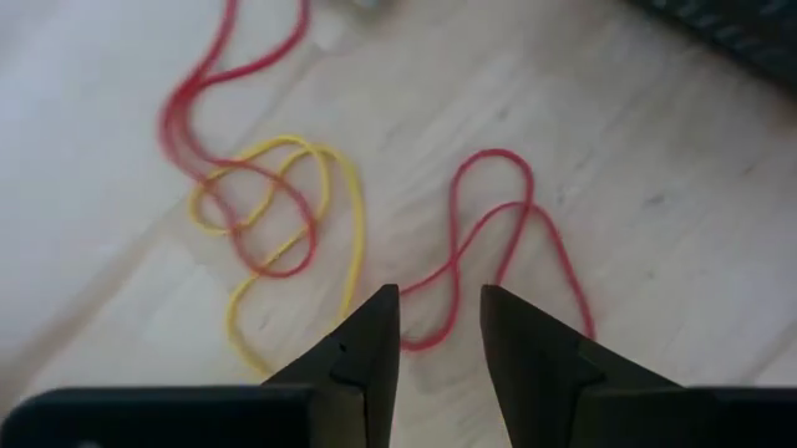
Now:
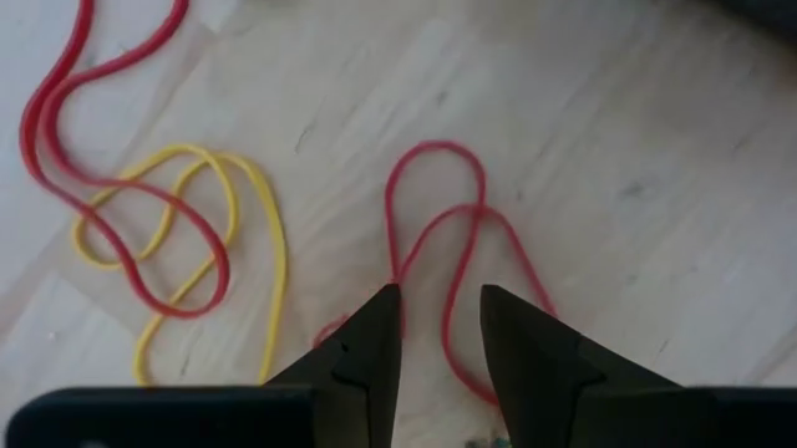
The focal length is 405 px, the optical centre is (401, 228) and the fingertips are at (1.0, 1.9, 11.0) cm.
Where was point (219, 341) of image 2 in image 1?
[300, 300]
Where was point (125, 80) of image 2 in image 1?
[247, 83]
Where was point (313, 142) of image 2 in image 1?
[394, 143]
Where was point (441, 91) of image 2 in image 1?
[502, 109]
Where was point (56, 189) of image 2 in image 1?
[181, 165]
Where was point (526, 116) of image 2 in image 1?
[569, 134]
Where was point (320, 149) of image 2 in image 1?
[400, 149]
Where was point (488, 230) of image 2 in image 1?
[533, 224]
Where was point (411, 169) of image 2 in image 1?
[473, 170]
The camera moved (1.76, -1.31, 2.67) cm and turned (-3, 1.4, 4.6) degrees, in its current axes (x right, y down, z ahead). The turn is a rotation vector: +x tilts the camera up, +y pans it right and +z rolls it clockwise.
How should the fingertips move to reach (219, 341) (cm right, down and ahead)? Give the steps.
Same point in image 1: (300, 300)
Lens distortion: small
Without the rotation = (300, 300) rotated by (3, -1.4, -4.6) degrees = (296, 287)
Disparity in x = 296 - 219 = 77 px
Pixels from centre = 296 - 401 = -105 px
Depth = (focal length × move right - pixels from centre × move ahead) / disparity = (405 × 1.76 - (-105) × 2.67) / 77 = (712.8 - (-280.35)) / 77 = 993.15 / 77 = 12.9 cm
Right of the camera = (x - centre x) × depth / focal length = (219 - 401) × 12.9 / 405 = -5.8 cm
Down from the camera = (y - centre y) × depth / focal length = (341 - 228) × 12.9 / 405 = 3.6 cm
From the fingertips = (right, down, depth) - fingertips = (-5.8, 3.6, 12.9) - (1.0, 1.9, 11.0) = (-6.8, 1.7, 1.9) cm
If I closed now, would that point be between the fingertips? no
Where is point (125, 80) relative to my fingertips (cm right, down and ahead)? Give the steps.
Same point in image 1: (247, 83)
Lens distortion: small
Without the rotation = (247, 83) rotated by (3, -1.4, -4.6) degrees = (220, 71)
Disparity in x = 220 - 125 = 95 px
Pixels from centre = 220 - 401 = -181 px
Depth = (focal length × move right - pixels from centre × move ahead) / disparity = (405 × 1.76 - (-181) × 2.67) / 95 = (712.8 - (-483.27)) / 95 = 1196.07 / 95 = 12.6 cm
Right of the camera = (x - centre x) × depth / focal length = (125 - 401) × 12.6 / 405 = -8.6 cm
Down from the camera = (y - centre y) × depth / focal length = (80 - 228) × 12.6 / 405 = -4.6 cm
From the fingertips = (right, down, depth) - fingertips = (-8.6, -4.6, 12.6) - (1.0, 1.9, 11.0) = (-9.6, -6.5, 1.6) cm
If I closed now, would that point be between the fingertips? no
